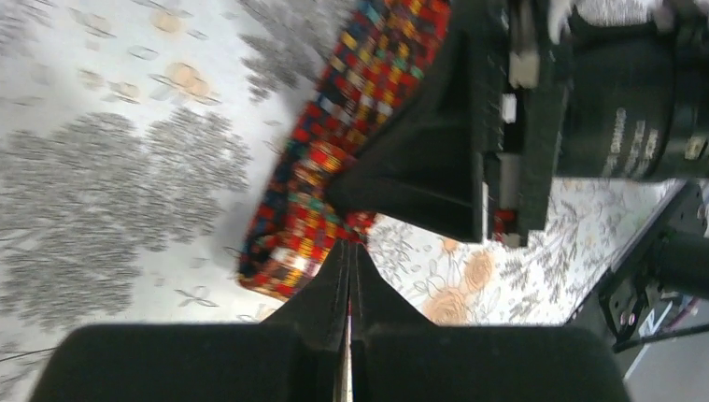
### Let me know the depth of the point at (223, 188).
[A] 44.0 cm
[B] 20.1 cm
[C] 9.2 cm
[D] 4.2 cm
B

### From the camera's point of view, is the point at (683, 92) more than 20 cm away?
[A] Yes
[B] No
B

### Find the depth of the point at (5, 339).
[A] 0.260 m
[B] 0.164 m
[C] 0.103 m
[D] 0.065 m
B

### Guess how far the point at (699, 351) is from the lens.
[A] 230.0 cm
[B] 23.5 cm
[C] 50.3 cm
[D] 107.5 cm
C

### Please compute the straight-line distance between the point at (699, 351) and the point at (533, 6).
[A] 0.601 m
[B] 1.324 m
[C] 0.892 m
A

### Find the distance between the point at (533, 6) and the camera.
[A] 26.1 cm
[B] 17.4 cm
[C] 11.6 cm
C

